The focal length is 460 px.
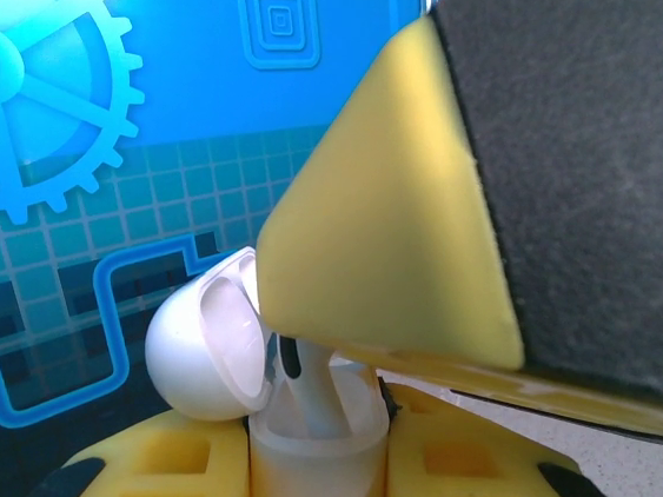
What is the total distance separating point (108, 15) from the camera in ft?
1.477

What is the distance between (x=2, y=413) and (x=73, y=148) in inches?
10.72

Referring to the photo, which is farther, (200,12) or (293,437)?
(200,12)

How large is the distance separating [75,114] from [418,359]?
503 millimetres

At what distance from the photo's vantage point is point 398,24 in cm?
69.4

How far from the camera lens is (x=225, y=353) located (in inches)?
2.48

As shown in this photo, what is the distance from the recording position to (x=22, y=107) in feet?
1.363

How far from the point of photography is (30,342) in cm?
44.5

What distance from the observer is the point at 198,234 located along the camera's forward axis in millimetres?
544

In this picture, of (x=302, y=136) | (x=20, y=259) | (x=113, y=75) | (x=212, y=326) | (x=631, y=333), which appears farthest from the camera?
(x=302, y=136)

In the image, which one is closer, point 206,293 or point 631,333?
point 631,333

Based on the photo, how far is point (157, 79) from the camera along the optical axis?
0.489 meters

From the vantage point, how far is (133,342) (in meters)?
0.512

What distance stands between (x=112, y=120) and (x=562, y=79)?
0.509 metres

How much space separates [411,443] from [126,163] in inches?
19.31

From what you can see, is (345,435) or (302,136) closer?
(345,435)

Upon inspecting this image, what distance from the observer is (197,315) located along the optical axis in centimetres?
6.1

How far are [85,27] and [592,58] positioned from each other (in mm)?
521

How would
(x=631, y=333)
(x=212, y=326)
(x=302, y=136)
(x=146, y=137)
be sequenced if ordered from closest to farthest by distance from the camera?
(x=631, y=333), (x=212, y=326), (x=146, y=137), (x=302, y=136)

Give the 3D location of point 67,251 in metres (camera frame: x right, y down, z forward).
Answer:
(-0.270, 0.003, 0.457)

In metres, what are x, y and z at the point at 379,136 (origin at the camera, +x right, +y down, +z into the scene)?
(0.005, -0.011, 0.044)

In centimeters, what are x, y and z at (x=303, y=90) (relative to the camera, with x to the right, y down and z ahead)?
(-3.8, -21.1, 60.7)

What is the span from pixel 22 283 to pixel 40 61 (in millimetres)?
214
